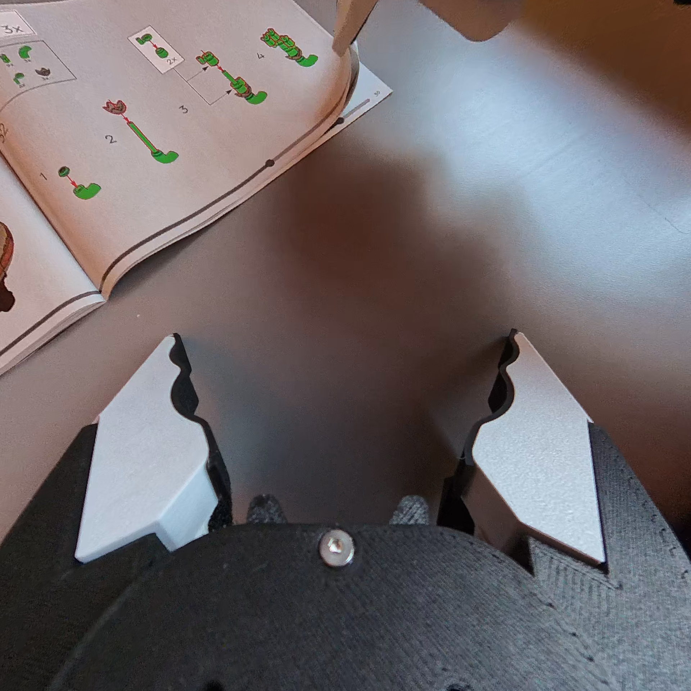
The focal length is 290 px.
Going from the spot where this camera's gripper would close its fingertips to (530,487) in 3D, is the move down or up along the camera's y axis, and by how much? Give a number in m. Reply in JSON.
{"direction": "down", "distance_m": 0.045}

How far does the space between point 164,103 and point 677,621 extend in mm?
269

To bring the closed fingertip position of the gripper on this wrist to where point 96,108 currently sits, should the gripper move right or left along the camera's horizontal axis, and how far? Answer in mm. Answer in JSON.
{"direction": "left", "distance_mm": 139}

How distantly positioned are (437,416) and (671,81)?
235 millimetres

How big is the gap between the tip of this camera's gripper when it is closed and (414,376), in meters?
0.047

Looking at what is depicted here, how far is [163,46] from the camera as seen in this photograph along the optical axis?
175 mm

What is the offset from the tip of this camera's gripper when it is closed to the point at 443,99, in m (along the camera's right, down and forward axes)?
(0.057, -0.127, 0.014)

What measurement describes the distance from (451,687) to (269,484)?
10.5cm

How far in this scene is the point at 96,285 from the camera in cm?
14.7

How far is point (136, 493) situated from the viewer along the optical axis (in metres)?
0.062

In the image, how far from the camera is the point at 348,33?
0.425 ft

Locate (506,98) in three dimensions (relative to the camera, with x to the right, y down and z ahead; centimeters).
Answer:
(9.2, -14.1, 16.6)

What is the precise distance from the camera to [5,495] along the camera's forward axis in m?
0.129

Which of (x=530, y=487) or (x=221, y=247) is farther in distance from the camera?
(x=221, y=247)

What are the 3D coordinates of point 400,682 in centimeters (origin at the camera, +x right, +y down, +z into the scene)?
(0.7, 4.3, 3.7)

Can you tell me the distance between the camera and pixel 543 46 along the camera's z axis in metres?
0.172

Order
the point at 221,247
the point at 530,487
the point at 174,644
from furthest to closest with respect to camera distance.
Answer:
the point at 221,247
the point at 530,487
the point at 174,644

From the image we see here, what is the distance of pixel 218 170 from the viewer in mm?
159

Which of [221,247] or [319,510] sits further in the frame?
[221,247]

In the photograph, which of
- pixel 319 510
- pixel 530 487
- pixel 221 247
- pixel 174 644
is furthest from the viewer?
pixel 221 247

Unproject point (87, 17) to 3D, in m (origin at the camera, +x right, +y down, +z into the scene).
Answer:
(-0.158, -0.202, 0.178)

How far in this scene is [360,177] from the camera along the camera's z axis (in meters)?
0.158

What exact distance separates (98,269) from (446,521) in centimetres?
20.4

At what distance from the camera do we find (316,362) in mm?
139

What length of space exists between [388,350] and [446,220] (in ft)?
0.252

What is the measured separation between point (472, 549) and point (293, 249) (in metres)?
0.141

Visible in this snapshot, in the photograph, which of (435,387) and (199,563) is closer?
(199,563)
